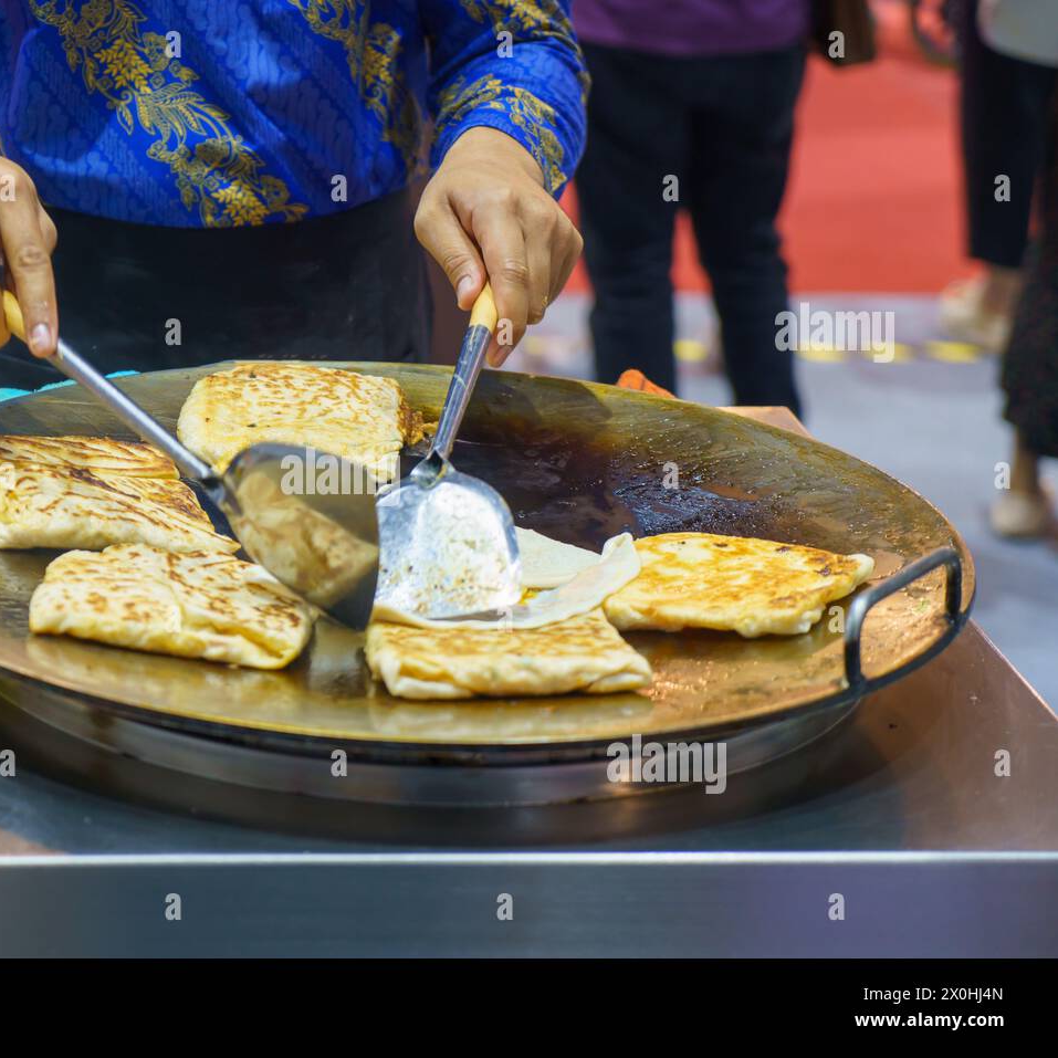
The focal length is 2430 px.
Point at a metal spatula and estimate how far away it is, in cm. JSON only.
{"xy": [264, 502], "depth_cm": 149.0}
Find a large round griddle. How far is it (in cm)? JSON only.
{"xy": [334, 692], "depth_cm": 138.5}
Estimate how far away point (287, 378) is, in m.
1.81
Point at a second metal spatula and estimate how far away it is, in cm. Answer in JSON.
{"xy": [450, 515], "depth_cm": 156.5}
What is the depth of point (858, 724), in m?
1.48
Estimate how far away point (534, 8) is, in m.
1.96
